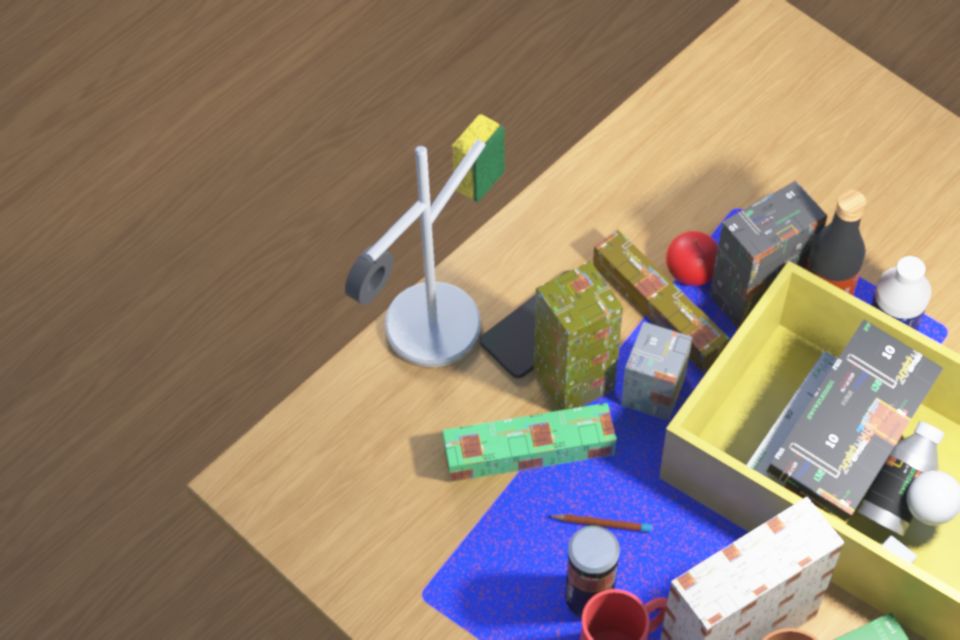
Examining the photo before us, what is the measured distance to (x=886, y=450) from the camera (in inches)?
77.70

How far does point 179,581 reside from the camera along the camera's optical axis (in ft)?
9.013

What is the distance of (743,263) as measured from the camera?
2.097 m

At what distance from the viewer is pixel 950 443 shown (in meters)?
2.119

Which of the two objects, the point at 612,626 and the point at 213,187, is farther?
the point at 213,187

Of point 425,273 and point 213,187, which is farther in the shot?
point 213,187

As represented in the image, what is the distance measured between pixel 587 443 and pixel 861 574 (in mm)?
332

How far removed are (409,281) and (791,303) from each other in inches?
38.64

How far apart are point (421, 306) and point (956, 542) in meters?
0.669

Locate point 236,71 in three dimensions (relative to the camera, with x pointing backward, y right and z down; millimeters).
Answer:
(-3240, -424, -433)

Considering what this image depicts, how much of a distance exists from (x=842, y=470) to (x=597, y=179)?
54.0cm

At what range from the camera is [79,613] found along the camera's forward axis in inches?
107.22

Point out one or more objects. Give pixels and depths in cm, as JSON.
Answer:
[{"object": "pen", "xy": [603, 522], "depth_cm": 206.8}]

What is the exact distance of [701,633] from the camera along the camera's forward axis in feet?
5.993

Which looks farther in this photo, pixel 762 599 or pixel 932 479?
pixel 932 479

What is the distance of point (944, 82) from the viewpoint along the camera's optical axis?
320.4cm

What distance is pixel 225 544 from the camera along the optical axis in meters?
2.777

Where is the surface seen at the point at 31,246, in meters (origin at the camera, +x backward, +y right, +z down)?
(-3.057, -0.737, -0.121)
